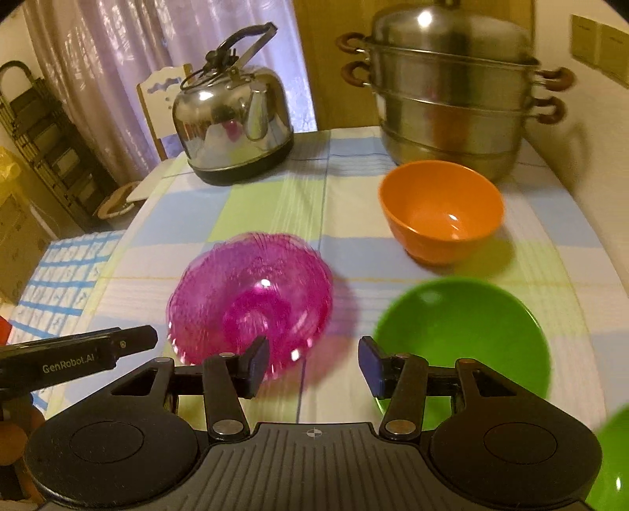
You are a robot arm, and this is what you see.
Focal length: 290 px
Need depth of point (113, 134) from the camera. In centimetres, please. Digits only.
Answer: 149.2
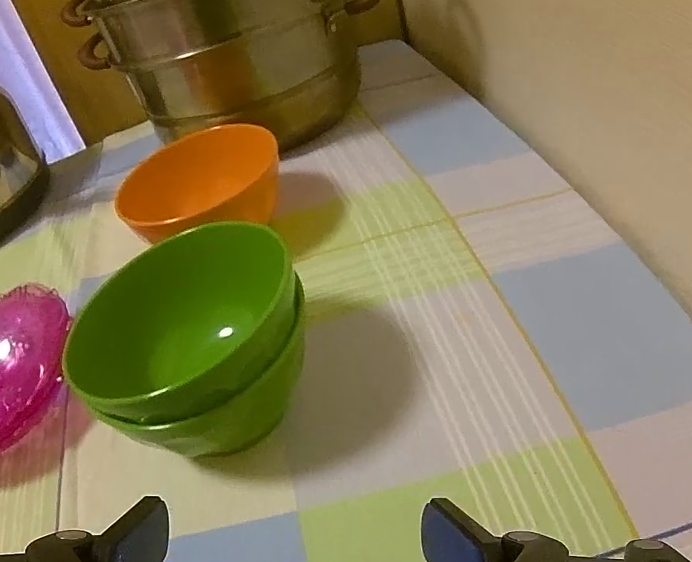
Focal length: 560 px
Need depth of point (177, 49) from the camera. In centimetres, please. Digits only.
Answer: 51.2
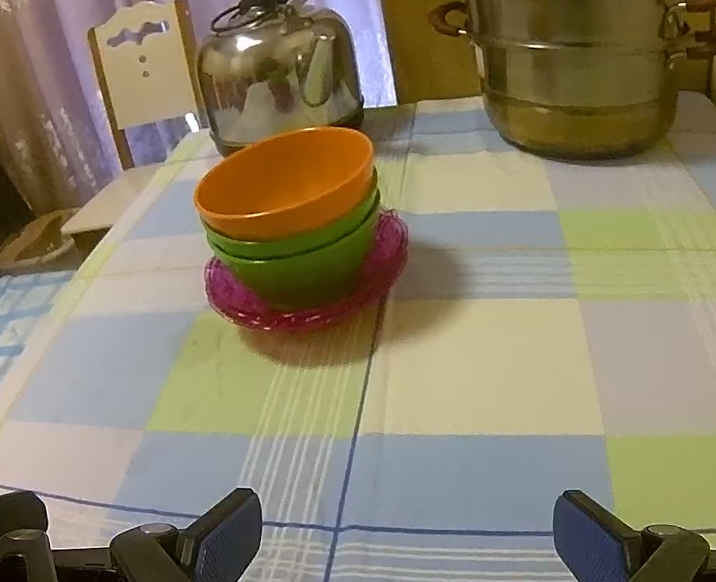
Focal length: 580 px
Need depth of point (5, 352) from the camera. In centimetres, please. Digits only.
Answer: 106.5
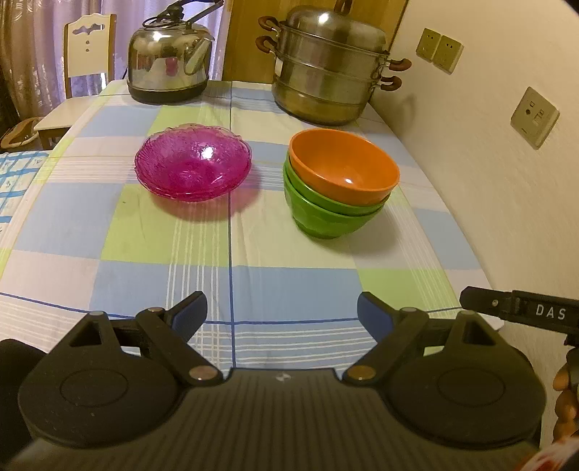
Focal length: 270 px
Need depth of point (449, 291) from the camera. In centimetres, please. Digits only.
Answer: 36.9
